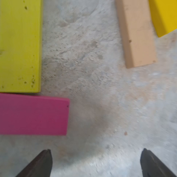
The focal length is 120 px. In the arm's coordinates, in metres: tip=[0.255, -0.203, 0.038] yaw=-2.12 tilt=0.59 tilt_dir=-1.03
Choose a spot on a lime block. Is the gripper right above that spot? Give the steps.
Lime block: at (19, 31)
Spot straight below the gripper: (90, 143)
Error right in the image: about -0.057 m
Error up in the image: about 0.089 m
Image right, in the arm's axes = (cos(yaw), sin(yaw)) = (cos(-2.12), sin(-2.12)) = (-0.522, -0.853)
Image up, in the arm's axes = (-sin(yaw), cos(yaw)) = (0.853, -0.522)
Move = error right * image right + error up * image up = -0.057 * (-0.522, -0.853) + 0.089 * (0.853, -0.522) = (0.106, 0.002) m
Target = tip + move = (0.255, -0.203) + (0.106, 0.002) = (0.361, -0.201) m
Length of the move = sqrt(0.106^2 + 0.002^2) = 0.106 m
Lined up (within 0.02 m)? 0.106 >= 0.02, so no
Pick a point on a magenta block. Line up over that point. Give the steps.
Magenta block: at (24, 114)
Spot straight below the gripper: (90, 143)
Error right in the image: about -0.053 m
Error up in the image: about 0.031 m
Image right, in the arm's axes = (cos(yaw), sin(yaw)) = (cos(-2.12), sin(-2.12)) = (-0.522, -0.853)
Image up, in the arm's axes = (-sin(yaw), cos(yaw)) = (0.853, -0.522)
Move = error right * image right + error up * image up = -0.053 * (-0.522, -0.853) + 0.031 * (0.853, -0.522) = (0.054, 0.029) m
Target = tip + move = (0.255, -0.203) + (0.054, 0.029) = (0.309, -0.174) m
Length of the move = sqrt(0.054^2 + 0.029^2) = 0.061 m
Lined up to begin with (within 0.02 m)? 0.061 >= 0.02, so no
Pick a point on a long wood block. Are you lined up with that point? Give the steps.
Long wood block: at (135, 19)
Spot straight below the gripper: (90, 143)
Error right in the image: about 0.041 m
Error up in the image: about 0.109 m
Image right, in the arm's axes = (cos(yaw), sin(yaw)) = (cos(-2.12), sin(-2.12)) = (-0.522, -0.853)
Image up, in the arm's axes = (-sin(yaw), cos(yaw)) = (0.853, -0.522)
Move = error right * image right + error up * image up = 0.041 * (-0.522, -0.853) + 0.109 * (0.853, -0.522) = (0.072, -0.092) m
Target = tip + move = (0.255, -0.203) + (0.072, -0.092) = (0.327, -0.295) m
Length of the move = sqrt(0.072^2 + (-0.092)^2) = 0.117 m
Lined up (within 0.02 m)? 0.117 >= 0.02, so no
